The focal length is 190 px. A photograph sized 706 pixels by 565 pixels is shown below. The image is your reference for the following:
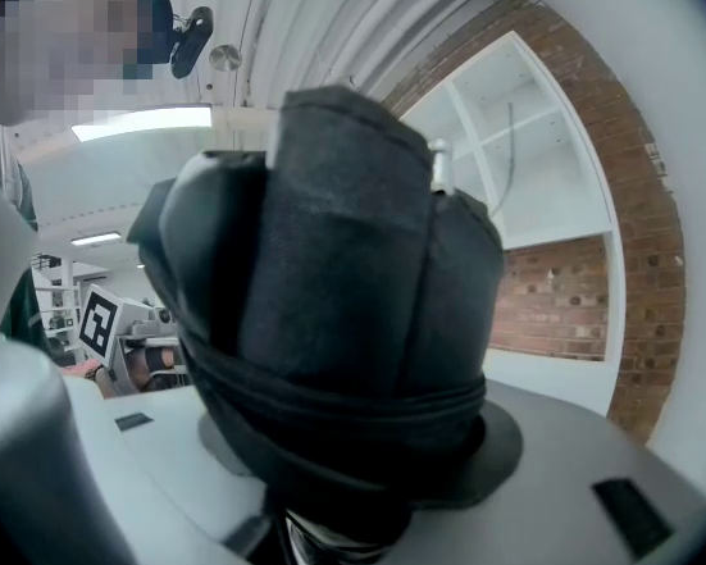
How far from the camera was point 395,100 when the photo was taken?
1026mm

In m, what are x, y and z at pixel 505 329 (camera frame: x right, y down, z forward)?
(0.692, 0.227, 0.734)

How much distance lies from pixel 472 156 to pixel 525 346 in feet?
2.632

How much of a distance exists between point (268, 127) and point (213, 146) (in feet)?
3.009

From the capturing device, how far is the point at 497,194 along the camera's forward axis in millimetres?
445

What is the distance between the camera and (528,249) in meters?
0.605

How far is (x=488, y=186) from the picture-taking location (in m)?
0.456

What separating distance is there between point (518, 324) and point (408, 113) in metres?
1.035

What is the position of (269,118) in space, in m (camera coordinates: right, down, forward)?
(-0.785, -1.493, 1.358)

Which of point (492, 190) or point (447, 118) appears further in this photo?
point (447, 118)

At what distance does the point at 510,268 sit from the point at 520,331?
281mm

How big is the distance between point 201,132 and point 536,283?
9.768ft

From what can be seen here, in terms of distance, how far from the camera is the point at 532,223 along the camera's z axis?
1.704 feet

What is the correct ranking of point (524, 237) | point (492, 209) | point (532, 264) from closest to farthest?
1. point (524, 237)
2. point (492, 209)
3. point (532, 264)

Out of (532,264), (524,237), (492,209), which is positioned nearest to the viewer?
(524,237)

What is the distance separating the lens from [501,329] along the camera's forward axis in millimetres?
750

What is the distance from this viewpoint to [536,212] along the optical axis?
49.8cm

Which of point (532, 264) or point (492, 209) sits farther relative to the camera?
point (532, 264)

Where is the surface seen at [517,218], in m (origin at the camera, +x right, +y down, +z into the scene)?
(0.611, -0.231, 0.561)

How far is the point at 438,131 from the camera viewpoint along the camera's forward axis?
2.405ft

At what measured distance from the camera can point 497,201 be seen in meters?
0.444

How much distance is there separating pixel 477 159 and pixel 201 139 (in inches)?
103.89
